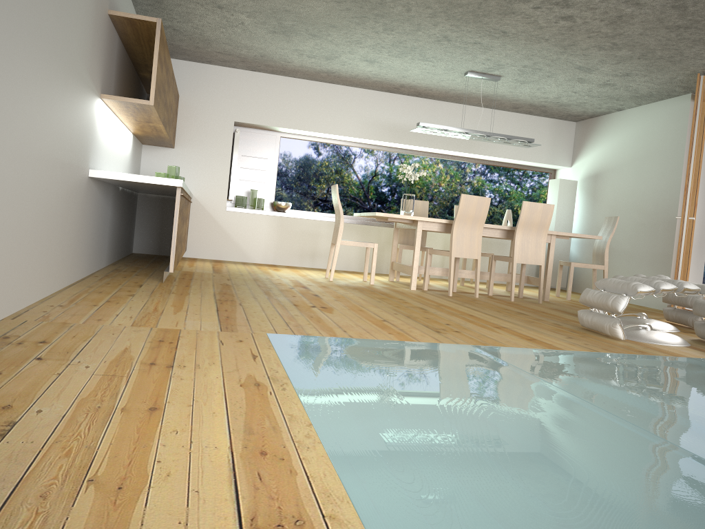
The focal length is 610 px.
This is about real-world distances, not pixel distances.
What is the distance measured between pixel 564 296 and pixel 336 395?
6.12 meters

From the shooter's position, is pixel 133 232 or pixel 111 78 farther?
pixel 133 232

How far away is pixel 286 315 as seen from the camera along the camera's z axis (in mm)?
3684

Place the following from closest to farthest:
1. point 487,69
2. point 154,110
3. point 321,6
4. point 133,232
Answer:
point 154,110, point 321,6, point 487,69, point 133,232

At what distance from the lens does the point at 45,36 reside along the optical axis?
118 inches

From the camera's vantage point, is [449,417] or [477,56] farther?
[477,56]

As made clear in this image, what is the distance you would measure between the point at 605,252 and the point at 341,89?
12.8 feet

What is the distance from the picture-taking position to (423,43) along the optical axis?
19.7 feet

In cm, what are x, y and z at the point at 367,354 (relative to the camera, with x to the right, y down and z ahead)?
(7, 49, 277)

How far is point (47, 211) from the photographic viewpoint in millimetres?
3339

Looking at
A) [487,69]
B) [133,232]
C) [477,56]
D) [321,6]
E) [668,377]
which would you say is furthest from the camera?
[133,232]

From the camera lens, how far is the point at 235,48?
22.5 feet

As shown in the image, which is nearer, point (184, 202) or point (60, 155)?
point (60, 155)

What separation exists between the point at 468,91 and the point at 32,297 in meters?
5.98

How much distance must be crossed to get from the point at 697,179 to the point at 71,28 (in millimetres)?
6427

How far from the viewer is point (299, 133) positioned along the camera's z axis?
8.31m

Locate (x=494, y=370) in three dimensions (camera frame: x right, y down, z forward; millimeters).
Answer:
(626, 549, 2688)

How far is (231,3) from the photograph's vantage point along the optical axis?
543 centimetres

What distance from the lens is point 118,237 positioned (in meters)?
6.23

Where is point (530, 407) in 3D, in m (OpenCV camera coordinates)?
(0.62, 0.56, 2.13)

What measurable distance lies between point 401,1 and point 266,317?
9.66ft

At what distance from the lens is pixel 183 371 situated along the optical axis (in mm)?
2149

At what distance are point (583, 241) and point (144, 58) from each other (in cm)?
609
